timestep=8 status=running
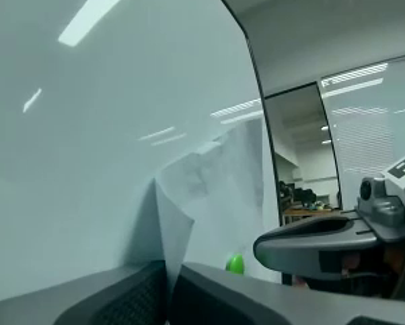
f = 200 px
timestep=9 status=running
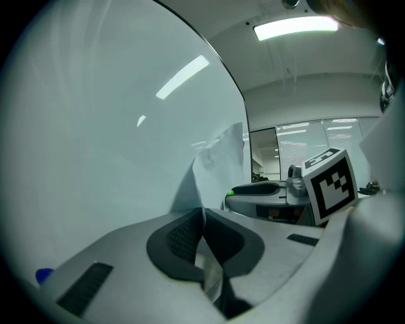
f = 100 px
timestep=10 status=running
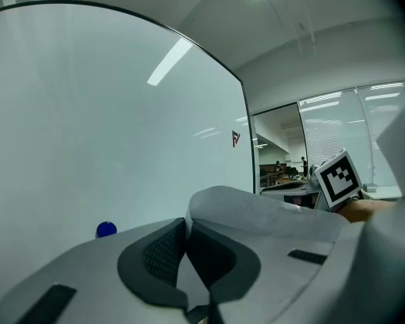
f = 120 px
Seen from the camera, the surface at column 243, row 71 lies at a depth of 226 centimetres.
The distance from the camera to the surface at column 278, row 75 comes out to 185 centimetres.
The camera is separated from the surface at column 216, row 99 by 34 centimetres.
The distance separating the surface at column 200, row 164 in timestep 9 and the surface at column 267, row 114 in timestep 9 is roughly 268 centimetres.
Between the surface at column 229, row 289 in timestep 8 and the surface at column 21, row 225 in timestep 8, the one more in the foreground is the surface at column 21, row 225 in timestep 8.
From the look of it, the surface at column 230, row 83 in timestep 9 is 28 centimetres from the camera.
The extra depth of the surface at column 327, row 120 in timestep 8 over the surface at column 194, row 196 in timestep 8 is 191 centimetres.
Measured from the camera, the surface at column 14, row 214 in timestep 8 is 5 centimetres away.
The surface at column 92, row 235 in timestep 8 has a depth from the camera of 7 centimetres.
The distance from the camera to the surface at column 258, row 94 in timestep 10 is 219 centimetres.
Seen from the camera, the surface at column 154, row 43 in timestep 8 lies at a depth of 13 centimetres.
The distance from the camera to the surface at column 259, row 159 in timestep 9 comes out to 249 centimetres.
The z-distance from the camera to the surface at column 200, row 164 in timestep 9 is 13 centimetres.
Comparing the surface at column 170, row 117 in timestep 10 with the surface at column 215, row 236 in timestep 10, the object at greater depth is the surface at column 170, row 117 in timestep 10.
